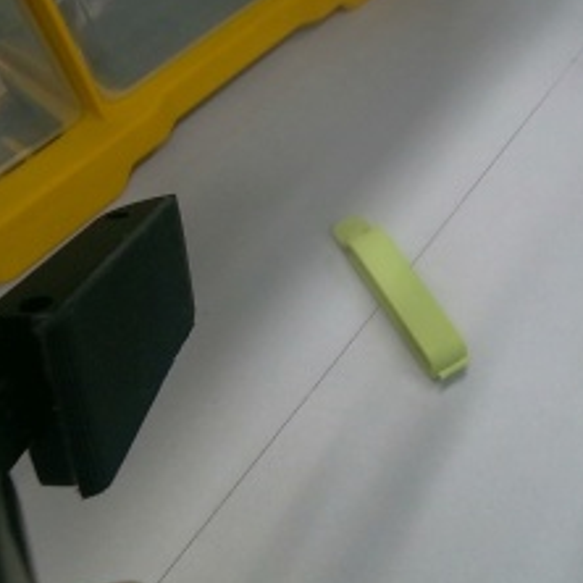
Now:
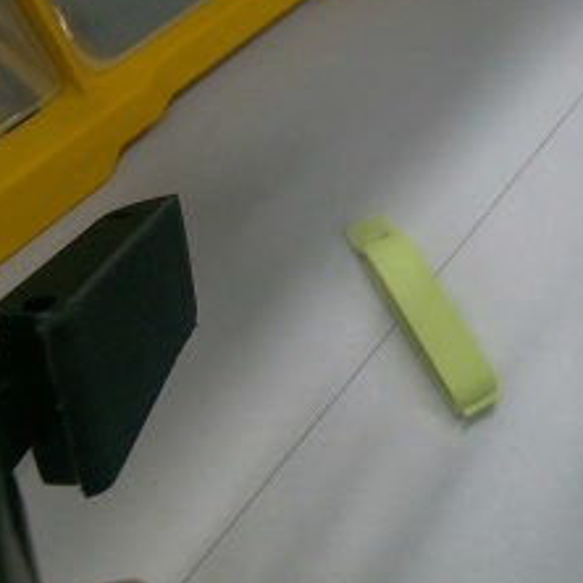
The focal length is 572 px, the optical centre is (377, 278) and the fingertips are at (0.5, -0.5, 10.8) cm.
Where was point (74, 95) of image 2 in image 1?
[93, 120]
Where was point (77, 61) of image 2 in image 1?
[96, 90]
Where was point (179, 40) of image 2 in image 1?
[182, 72]
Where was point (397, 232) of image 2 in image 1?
[377, 228]
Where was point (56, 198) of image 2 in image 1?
[76, 209]
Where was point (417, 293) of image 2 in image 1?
[396, 279]
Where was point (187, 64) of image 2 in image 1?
[189, 92]
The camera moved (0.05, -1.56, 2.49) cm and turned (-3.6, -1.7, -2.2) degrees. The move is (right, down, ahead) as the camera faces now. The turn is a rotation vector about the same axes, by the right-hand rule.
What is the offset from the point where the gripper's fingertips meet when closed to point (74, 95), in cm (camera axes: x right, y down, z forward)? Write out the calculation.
Same point in image 1: (93, 120)
Lens distortion: small
Corrected for the turn = (93, 120) rotated by (3.6, 1.7, 2.2) degrees = (115, 73)
Shift in x = 115 - 74 = 41 px
Pixels from centre = 115 - 377 = -262 px
Depth = (focal length * move right - pixels from centre * move ahead) / shift = (572 * 0.05 - (-262) * 2.49) / 41 = (28.6 - (-652.38)) / 41 = 680.98 / 41 = 16.6 cm
Right of the camera = (x - centre x) * depth / focal length = (74 - 377) * 16.6 / 572 = -8.8 cm
Down from the camera = (y - centre y) * depth / focal length = (95 - 278) * 16.6 / 572 = -5.3 cm
From the fingertips = (right, down, depth) - fingertips = (-8.8, -5.3, 16.6) - (0.5, -0.5, 10.8) = (-9.3, -4.8, 5.8) cm
Between the fingers? no
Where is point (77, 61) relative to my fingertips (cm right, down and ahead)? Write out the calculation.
Same point in image 1: (96, 90)
Lens distortion: small
Corrected for the turn = (96, 90) rotated by (3.6, 1.7, 2.2) degrees = (119, 42)
Shift in x = 119 - 77 = 42 px
Pixels from centre = 119 - 377 = -258 px
Depth = (focal length * move right - pixels from centre * move ahead) / shift = (572 * 0.05 - (-258) * 2.49) / 42 = (28.6 - (-642.42)) / 42 = 671.02 / 42 = 16.0 cm
Right of the camera = (x - centre x) * depth / focal length = (77 - 377) * 16.0 / 572 = -8.4 cm
Down from the camera = (y - centre y) * depth / focal length = (61 - 278) * 16.0 / 572 = -6.1 cm
From the fingertips = (right, down, depth) - fingertips = (-8.4, -6.1, 16.0) - (0.5, -0.5, 10.8) = (-8.9, -5.6, 5.2) cm
Between the fingers? no
